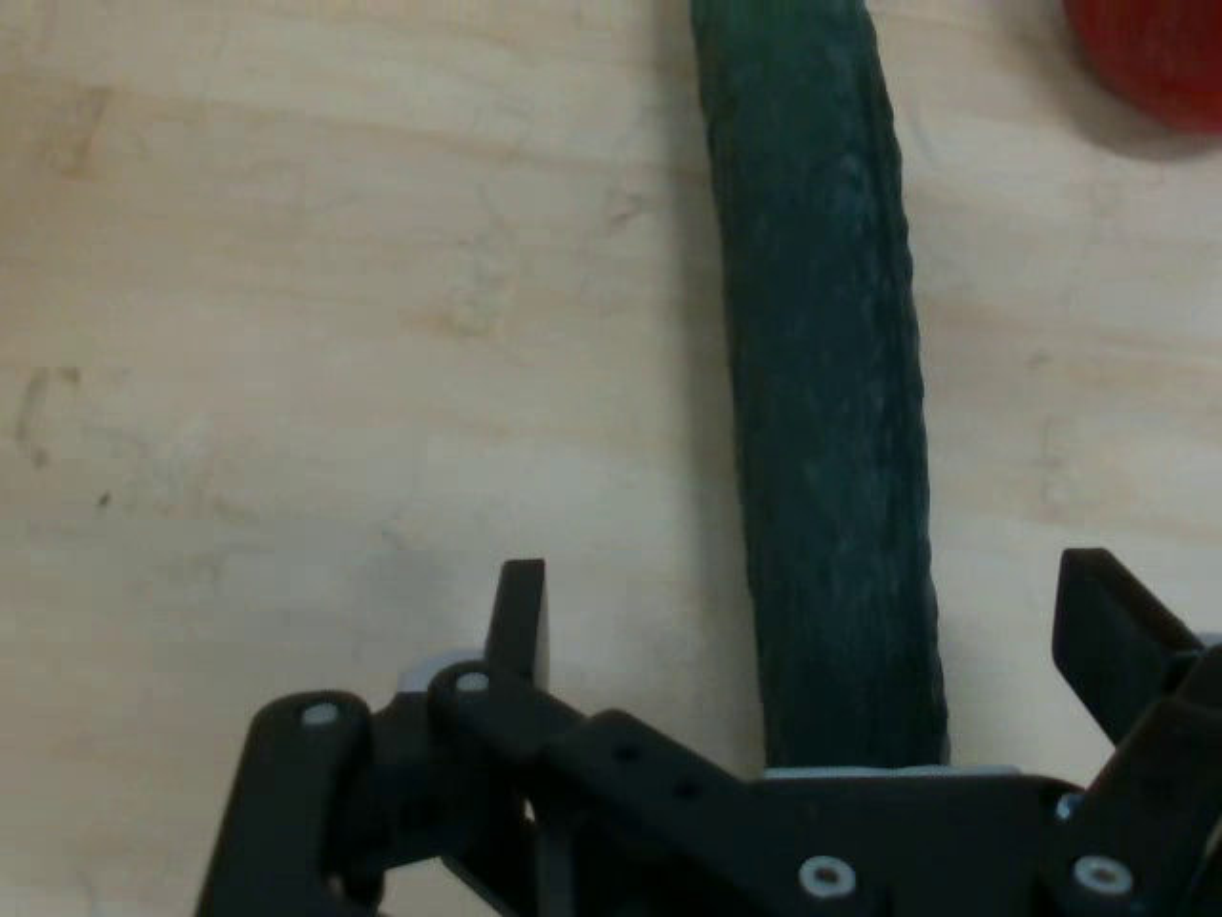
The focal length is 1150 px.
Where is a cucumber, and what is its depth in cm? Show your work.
Location: (804, 151)
Edges: (735, 390), (919, 371)
Span in pixels = √((919 − 735)² + (390 − 371)²) = 185 px
True span ≈ 3.5 cm
Distance from the camera = focal length × true span / span in pixels = 1150 × 3.5 / 185 = 21.8 cm
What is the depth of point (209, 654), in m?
0.233
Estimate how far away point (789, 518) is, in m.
0.210
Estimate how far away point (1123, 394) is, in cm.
25.7
